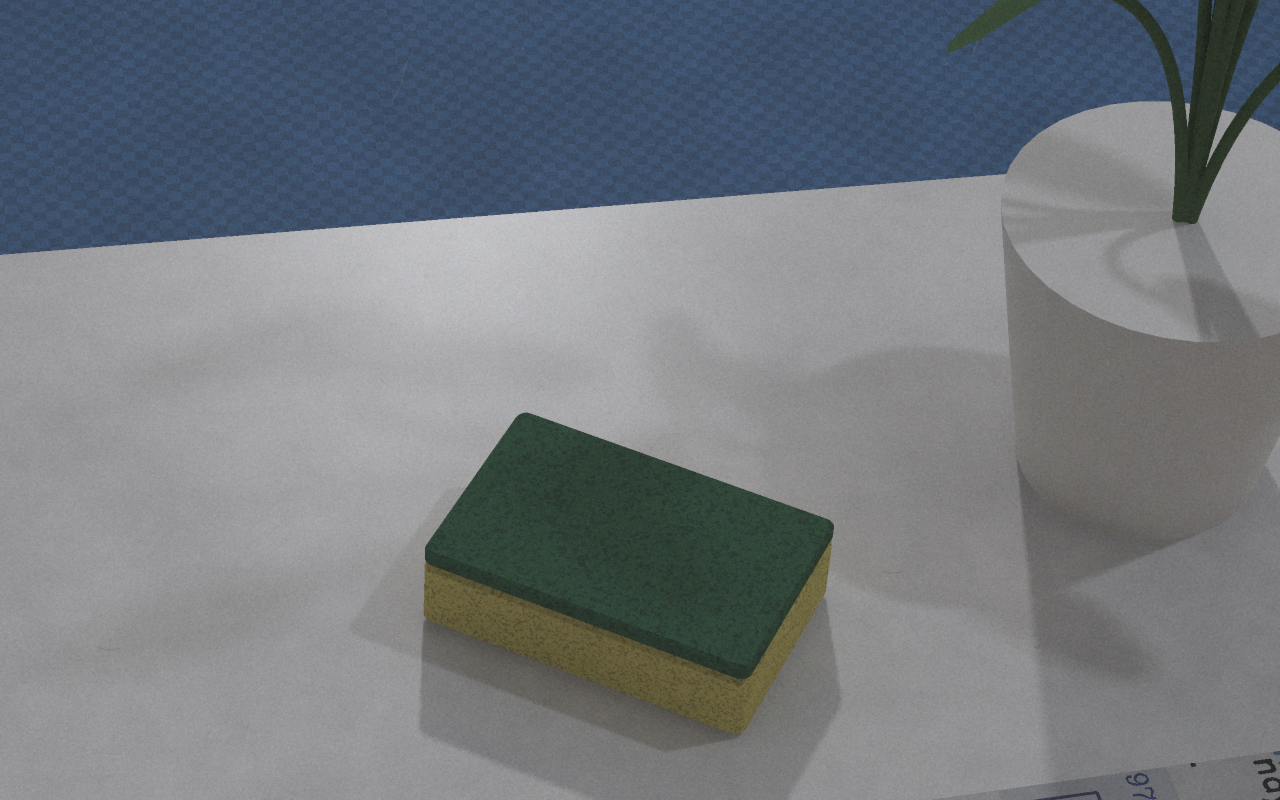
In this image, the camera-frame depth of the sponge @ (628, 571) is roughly 45.1 inches.
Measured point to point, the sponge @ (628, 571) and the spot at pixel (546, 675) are 1.6 inches apart.
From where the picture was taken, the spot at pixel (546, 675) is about 45.5 inches away.
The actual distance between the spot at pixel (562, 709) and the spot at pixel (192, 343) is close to 7.7 inches.
